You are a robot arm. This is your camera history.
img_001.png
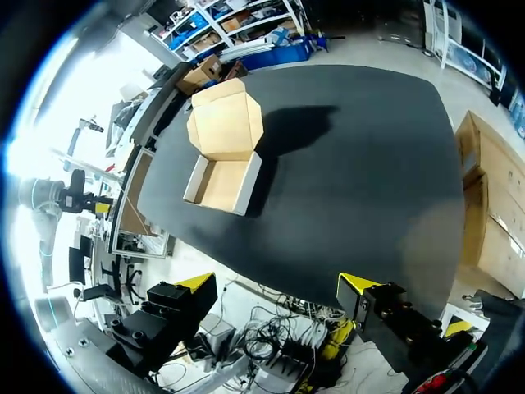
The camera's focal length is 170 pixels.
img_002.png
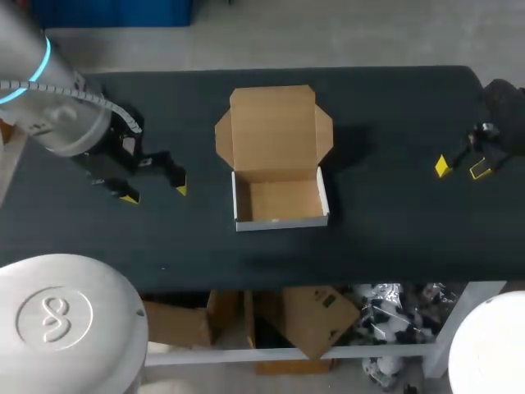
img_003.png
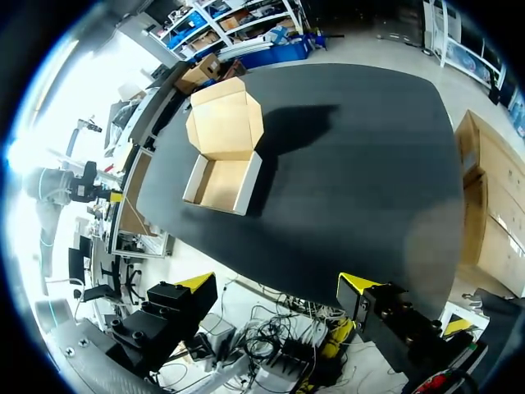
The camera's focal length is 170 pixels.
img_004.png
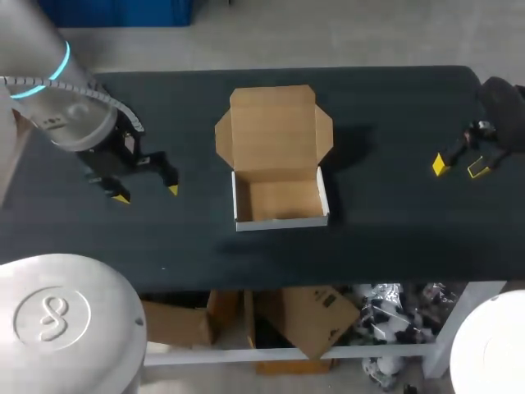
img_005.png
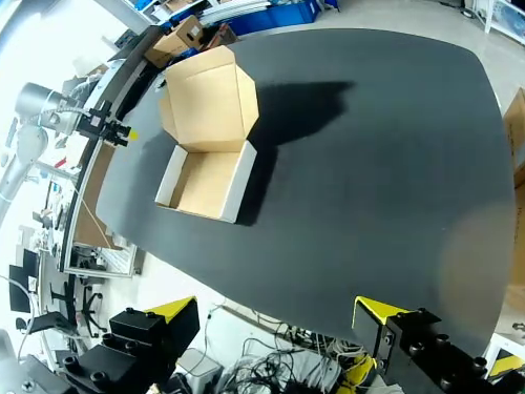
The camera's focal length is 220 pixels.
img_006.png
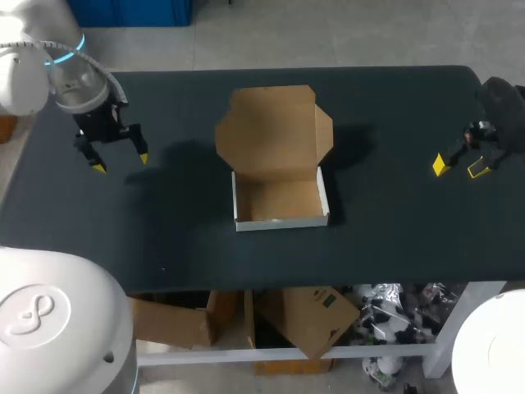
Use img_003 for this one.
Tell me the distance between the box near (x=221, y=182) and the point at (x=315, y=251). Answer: approx. 29.7 centimeters
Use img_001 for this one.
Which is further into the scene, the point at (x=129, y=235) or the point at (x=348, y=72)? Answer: the point at (x=129, y=235)
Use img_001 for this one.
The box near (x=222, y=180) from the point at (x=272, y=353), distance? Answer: approx. 107.4 centimeters
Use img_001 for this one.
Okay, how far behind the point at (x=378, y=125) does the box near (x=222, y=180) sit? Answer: approx. 13.2 centimeters
